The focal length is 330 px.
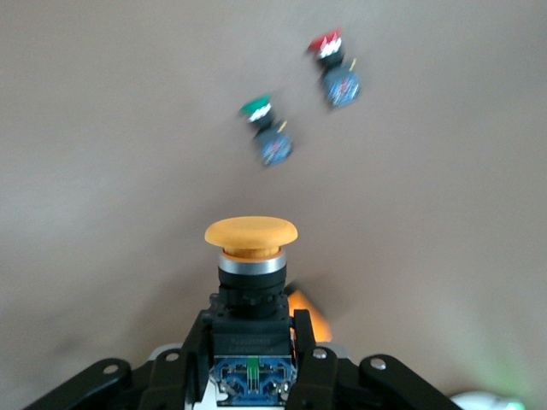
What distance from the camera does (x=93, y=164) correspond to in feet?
1.438

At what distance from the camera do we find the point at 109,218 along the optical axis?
46.3 centimetres

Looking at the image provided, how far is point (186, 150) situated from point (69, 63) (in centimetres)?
17.1

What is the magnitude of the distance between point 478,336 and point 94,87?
675mm

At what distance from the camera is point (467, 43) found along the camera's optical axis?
39.4 centimetres

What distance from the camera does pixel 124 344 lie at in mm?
533

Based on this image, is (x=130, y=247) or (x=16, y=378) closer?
(x=130, y=247)

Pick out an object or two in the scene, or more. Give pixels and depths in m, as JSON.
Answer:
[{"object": "yellow button", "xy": [249, 242], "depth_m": 0.142}]

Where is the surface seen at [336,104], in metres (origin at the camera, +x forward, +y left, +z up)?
(0.399, -0.073, 0.123)

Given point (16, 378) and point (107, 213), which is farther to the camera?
point (16, 378)

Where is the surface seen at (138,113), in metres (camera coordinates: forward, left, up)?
(0.417, 0.175, 0.118)

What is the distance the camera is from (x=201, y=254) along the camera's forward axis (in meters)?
0.482

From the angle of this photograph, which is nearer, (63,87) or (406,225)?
(63,87)

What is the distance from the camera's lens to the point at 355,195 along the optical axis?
0.455m

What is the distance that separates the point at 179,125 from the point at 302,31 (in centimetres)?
18.9

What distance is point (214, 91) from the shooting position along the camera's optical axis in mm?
410

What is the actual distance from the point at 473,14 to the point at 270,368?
450 millimetres

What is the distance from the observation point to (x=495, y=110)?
42.0cm
